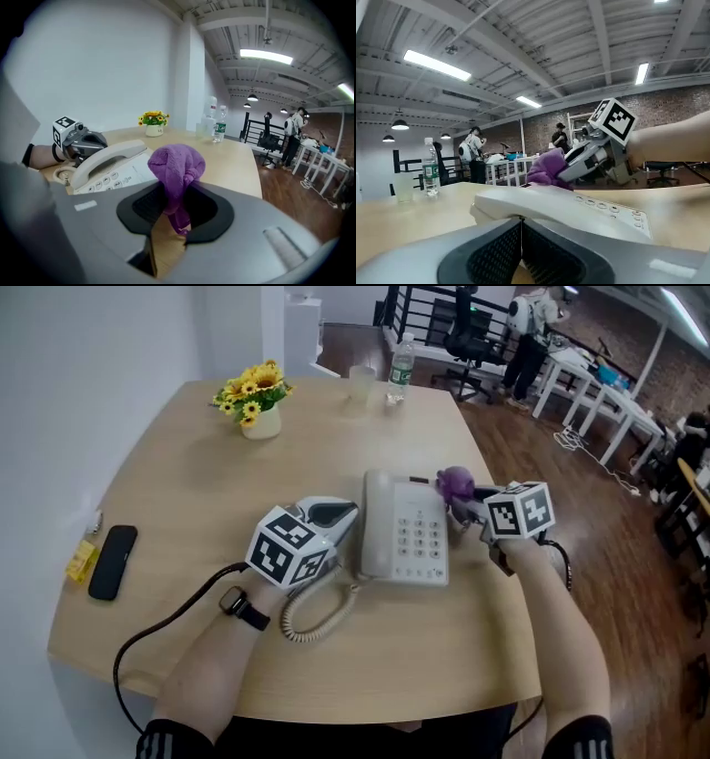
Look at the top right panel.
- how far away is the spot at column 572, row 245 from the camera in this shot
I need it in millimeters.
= 65
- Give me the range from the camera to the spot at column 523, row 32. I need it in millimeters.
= 2372
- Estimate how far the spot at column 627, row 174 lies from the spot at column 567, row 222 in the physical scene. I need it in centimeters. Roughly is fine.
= 22
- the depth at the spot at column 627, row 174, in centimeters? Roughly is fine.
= 27
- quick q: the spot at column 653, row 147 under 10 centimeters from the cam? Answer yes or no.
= No
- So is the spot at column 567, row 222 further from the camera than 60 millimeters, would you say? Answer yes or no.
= Yes
